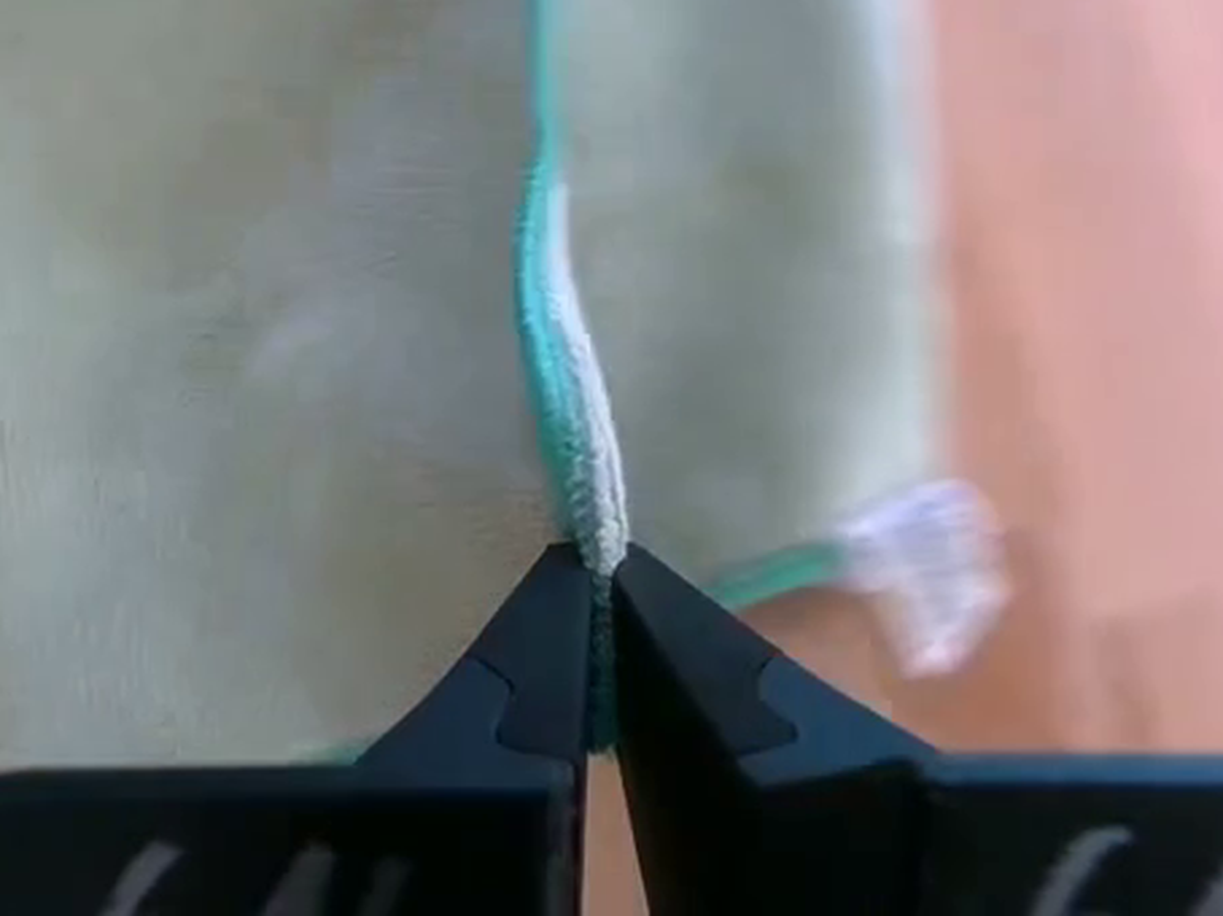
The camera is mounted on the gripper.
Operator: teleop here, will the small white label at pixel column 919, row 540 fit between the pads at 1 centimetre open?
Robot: no
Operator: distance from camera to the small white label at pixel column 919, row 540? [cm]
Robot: 17.3 centimetres
